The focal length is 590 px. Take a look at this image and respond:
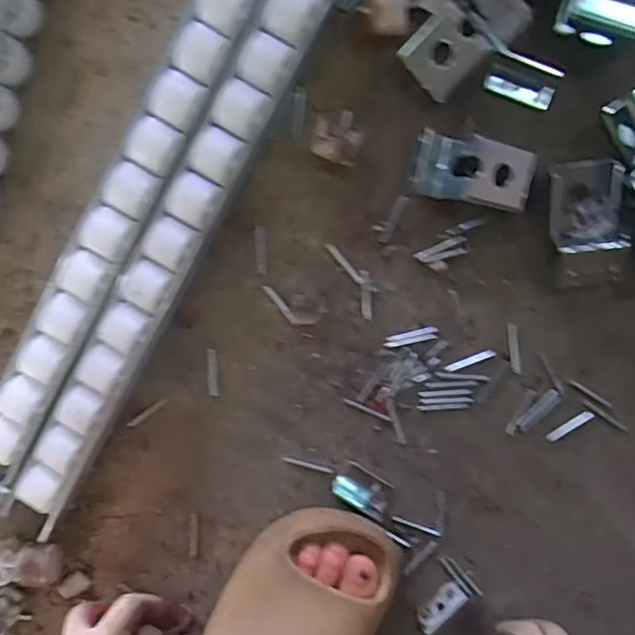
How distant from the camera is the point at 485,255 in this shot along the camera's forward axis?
440 millimetres

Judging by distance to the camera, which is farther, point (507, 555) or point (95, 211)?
point (507, 555)

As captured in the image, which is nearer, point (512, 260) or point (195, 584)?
point (512, 260)

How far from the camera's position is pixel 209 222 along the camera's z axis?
42.1 centimetres

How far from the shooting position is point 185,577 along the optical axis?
48.9 cm

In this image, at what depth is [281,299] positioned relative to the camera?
0.46m

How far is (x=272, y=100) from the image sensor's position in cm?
40.7

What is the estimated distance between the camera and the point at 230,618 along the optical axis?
426mm

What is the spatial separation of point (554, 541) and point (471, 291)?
0.21m

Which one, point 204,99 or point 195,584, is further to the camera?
point 195,584

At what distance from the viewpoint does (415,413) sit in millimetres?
456

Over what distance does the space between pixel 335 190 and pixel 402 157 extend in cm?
5.6

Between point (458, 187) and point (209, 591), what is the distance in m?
0.38

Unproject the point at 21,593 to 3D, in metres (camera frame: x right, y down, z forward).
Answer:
(-0.250, 0.233, 0.495)

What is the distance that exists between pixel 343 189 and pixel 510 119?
0.13 metres

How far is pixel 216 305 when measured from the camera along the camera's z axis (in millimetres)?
457

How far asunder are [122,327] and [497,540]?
33.5 centimetres

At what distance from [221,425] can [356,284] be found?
6.15 inches

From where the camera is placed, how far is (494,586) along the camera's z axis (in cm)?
46.6

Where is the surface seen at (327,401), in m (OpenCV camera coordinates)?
(0.008, 0.066, 0.461)

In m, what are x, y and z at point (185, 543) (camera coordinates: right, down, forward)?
(-0.109, 0.186, 0.483)
